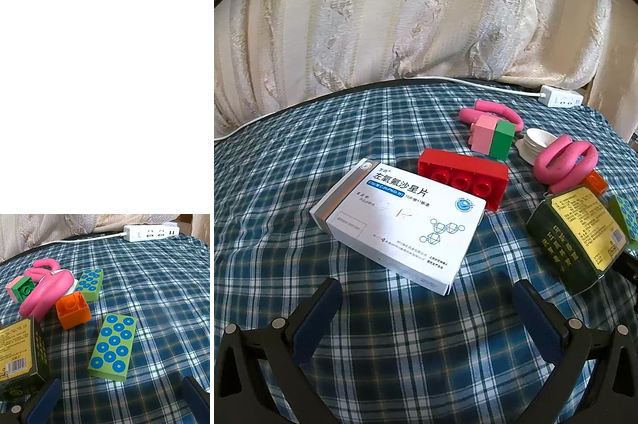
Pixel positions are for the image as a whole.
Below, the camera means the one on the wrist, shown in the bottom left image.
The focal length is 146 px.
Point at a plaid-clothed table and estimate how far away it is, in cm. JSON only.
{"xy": [168, 311], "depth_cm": 16.3}
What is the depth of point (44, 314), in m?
0.139
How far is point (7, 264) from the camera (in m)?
0.304
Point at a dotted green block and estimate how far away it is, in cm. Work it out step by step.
Pixel: (113, 349)
Edges: (95, 343), (131, 350)
Size in pixels = sqrt((131 - 95)^2 + (350 - 343)^2) = 37 px
Physical size: about 3.1 cm
Distance from the camera = focal length * physical size / size in pixels = 146 * 3.1 / 37 = 12.2 cm
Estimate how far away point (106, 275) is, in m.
0.211
